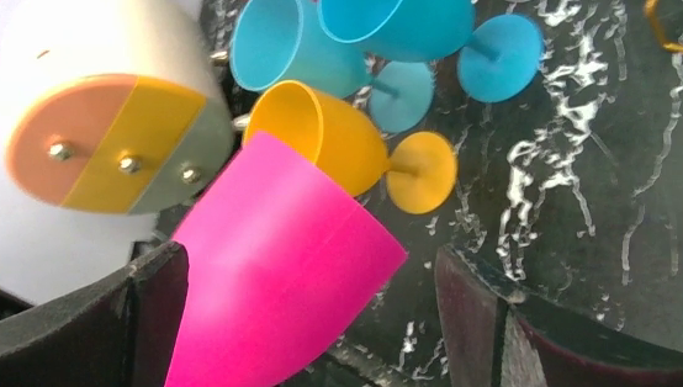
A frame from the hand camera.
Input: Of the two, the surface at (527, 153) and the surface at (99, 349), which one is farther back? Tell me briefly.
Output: The surface at (527, 153).
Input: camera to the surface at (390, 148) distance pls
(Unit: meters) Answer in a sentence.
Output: It's about 0.516m away.
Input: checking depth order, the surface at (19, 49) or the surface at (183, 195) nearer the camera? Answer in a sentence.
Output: That's the surface at (19, 49).
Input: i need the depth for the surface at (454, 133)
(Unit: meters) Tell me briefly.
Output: Roughly 0.466m.
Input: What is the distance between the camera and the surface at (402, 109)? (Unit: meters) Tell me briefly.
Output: Depth: 0.508m.
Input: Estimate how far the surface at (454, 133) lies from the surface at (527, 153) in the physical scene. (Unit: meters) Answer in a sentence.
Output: They're about 0.071m apart.
